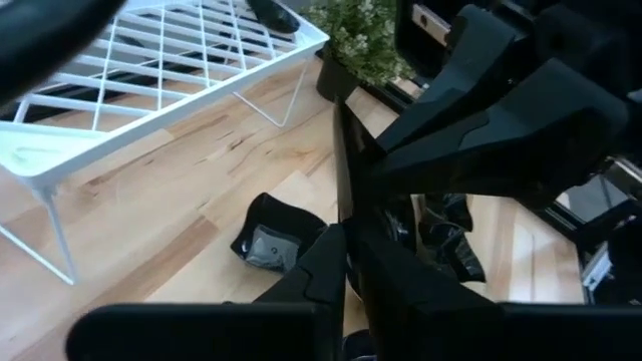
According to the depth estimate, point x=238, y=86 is 0.291 m from the camera.
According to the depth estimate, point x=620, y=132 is 0.109 m from the camera.
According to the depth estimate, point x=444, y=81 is 0.141 m from the camera.
